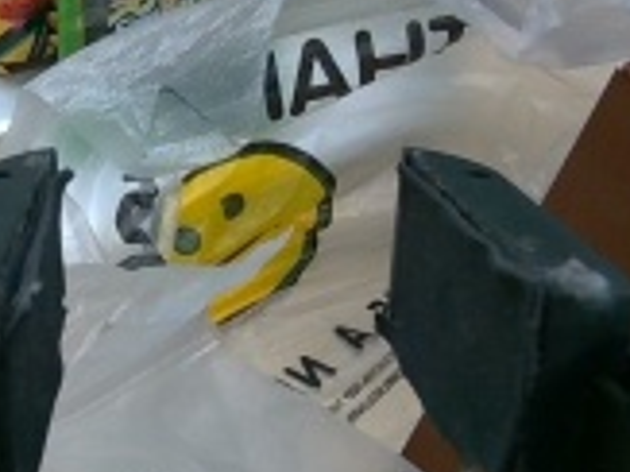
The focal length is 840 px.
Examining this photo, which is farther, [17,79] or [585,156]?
[17,79]

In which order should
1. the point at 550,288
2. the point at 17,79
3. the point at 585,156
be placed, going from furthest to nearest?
the point at 17,79
the point at 585,156
the point at 550,288

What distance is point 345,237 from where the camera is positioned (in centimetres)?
38.1

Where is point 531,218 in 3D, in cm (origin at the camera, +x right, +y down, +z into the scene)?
(2.1, -0.2, 9.0)

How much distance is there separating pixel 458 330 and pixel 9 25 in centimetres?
34.2

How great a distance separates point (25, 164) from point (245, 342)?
0.762ft

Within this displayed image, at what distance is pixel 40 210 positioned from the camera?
90 millimetres

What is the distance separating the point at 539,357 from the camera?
0.259 feet

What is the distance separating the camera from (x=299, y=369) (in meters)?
0.326

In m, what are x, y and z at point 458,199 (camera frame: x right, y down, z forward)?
(0.015, -0.004, 0.094)

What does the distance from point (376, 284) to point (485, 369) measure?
0.922ft

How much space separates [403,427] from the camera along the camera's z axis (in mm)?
319

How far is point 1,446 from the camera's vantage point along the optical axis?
0.073 metres

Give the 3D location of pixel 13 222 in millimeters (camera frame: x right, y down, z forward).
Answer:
(-31, -1, 82)

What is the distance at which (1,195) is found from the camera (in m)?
0.088

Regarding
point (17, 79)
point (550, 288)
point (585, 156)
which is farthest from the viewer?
point (17, 79)

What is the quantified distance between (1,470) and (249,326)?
0.846 ft

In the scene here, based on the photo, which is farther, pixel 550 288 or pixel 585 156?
pixel 585 156

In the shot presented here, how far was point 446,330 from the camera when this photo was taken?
9.5 cm

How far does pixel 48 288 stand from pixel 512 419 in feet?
0.162

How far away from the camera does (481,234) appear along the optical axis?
3.48 inches
